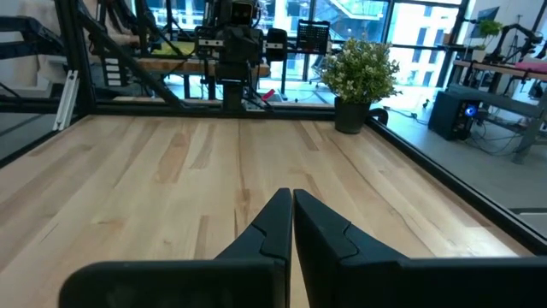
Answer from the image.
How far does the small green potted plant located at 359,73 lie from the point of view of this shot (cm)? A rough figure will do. Looks like 60 centimeters.
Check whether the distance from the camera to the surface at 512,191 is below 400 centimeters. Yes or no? Yes.
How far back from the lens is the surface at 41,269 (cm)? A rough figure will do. I'd say 27 centimeters.
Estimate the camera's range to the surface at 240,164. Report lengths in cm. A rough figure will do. Maybe 51 centimeters.
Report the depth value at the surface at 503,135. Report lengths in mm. Estimated at 3036 millimeters.
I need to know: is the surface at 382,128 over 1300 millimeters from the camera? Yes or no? No.
